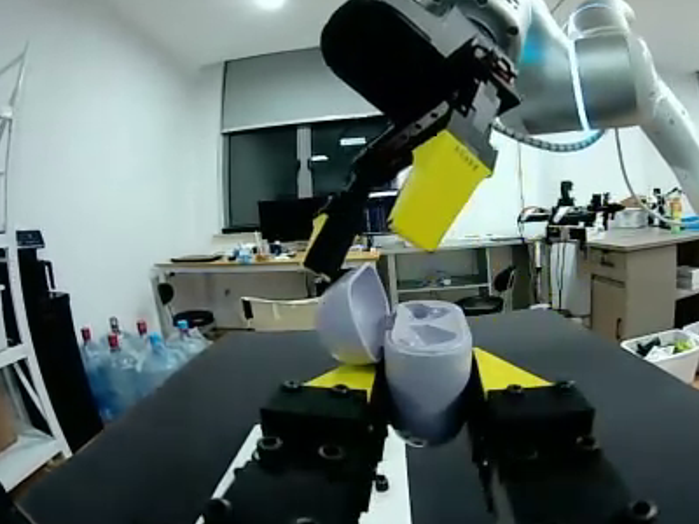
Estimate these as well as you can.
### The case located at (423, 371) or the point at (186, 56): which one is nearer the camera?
It's the case located at (423, 371).

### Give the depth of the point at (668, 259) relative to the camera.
Roughly 134 cm.

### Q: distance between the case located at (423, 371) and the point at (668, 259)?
I get 199 cm.

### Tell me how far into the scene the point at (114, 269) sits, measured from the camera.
I'd estimate 211 cm.

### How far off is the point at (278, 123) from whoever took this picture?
Depth: 303 cm.

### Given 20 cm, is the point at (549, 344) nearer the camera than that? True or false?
false

